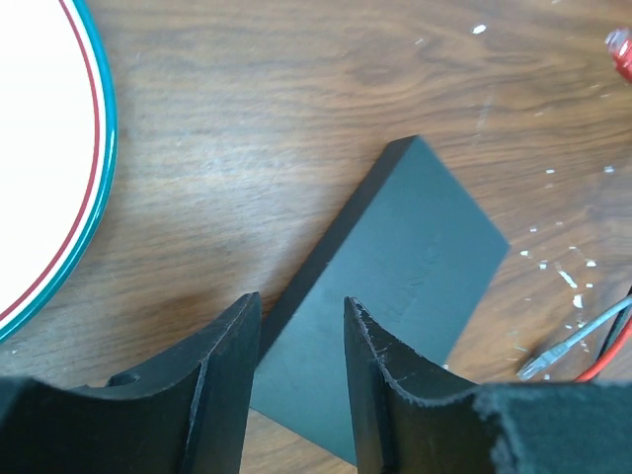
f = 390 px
[request] What's the distance to the spot at (207,445) from the camera position?
Options: 36 millimetres | 77 millimetres | 167 millimetres
[reply] 77 millimetres
[request] Tell me how far it is between the spot at (178,378) and the spot at (594,351).
Options: 644 millimetres | 384 millimetres
[reply] 384 millimetres
[request] Give me the range from the camera to the spot at (178,378).
Options: 46 millimetres | 72 millimetres | 115 millimetres | 29 millimetres
[reply] 72 millimetres
[request] How far away from the viewer does the spot at (594,351) sit?
Options: 201 millimetres | 337 millimetres | 564 millimetres | 120 millimetres
[reply] 337 millimetres
[request] How much more remote from the camera is the spot at (180,294) than the spot at (38,233)?
Options: 37 millimetres | 54 millimetres | 77 millimetres
[reply] 37 millimetres
